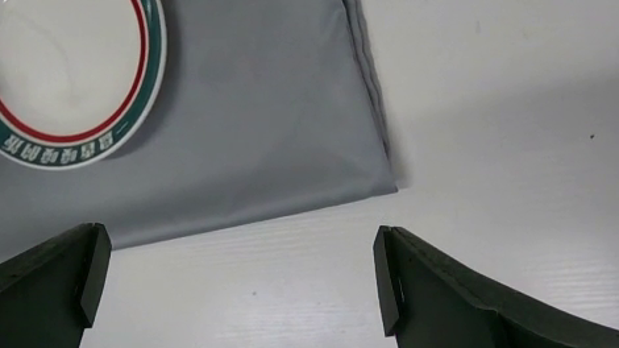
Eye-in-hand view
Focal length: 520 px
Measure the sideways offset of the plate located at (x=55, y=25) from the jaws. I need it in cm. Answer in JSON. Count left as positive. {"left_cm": 16.9}
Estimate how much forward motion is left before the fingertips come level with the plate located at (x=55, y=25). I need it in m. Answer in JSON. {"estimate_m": 0.292}
